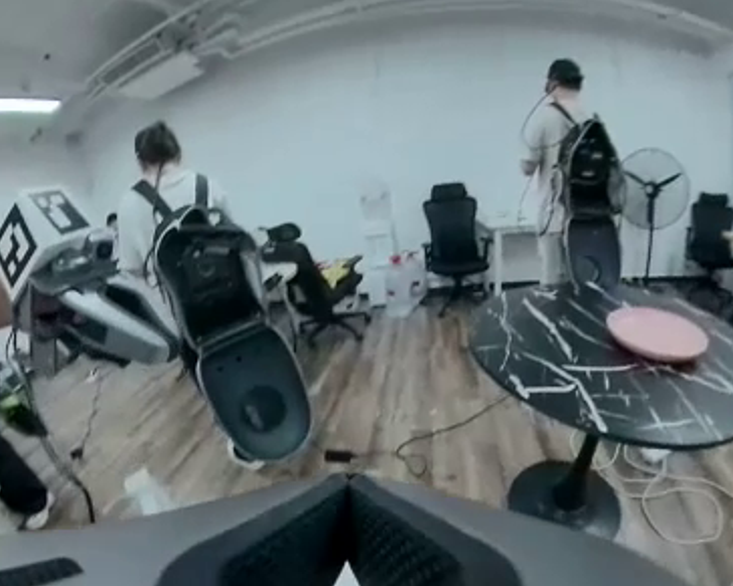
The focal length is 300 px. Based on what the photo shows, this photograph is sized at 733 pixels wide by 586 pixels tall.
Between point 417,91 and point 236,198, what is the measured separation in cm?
220.0

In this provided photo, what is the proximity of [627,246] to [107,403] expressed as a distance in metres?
5.10

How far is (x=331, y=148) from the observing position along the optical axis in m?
2.98

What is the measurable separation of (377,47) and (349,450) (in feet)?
11.16

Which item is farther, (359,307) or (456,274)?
(359,307)

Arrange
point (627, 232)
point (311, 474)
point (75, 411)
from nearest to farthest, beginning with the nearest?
point (311, 474) < point (75, 411) < point (627, 232)

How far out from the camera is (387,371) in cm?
194.2

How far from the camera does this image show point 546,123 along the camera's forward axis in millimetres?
1366

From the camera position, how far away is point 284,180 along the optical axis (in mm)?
3144

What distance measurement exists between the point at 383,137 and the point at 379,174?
0.35 metres

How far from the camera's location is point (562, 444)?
3.706 feet

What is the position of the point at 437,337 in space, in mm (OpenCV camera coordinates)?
(547, 331, 2291)

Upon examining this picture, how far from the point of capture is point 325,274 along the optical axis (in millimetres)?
2526

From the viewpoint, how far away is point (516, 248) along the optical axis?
2967 millimetres

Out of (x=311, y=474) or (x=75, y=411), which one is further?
(x=75, y=411)

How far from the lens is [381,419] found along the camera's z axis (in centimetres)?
148.9

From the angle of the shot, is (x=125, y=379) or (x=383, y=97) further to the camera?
(x=383, y=97)

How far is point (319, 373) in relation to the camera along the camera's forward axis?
2.03 meters

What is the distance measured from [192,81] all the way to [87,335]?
4.16 meters

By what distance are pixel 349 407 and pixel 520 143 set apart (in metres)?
2.79

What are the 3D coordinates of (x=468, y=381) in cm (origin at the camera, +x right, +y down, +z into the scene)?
(60.0, 50.8, 170.1)

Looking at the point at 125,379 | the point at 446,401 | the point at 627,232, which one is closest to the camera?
the point at 446,401

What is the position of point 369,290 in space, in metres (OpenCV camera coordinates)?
(0.032, -0.023, 3.134)
